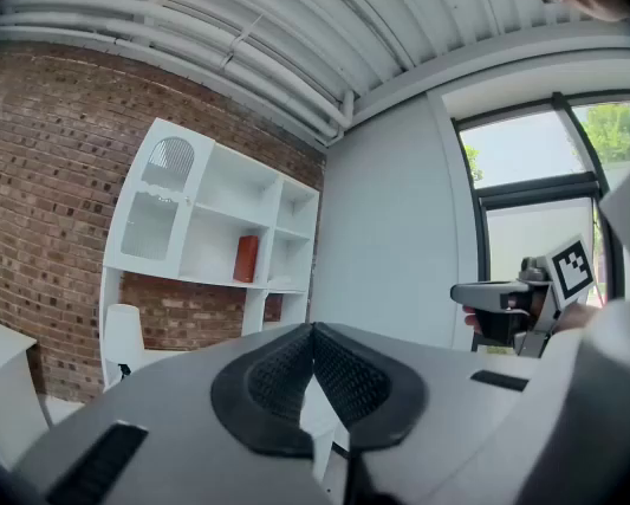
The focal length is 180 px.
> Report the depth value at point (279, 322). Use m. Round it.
1.19 metres
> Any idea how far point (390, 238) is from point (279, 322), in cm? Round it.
93 centimetres
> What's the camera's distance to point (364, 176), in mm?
1278 millimetres
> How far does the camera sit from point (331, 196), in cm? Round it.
150 centimetres
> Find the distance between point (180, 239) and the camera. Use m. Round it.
0.61 metres
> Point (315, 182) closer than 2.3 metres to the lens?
Yes
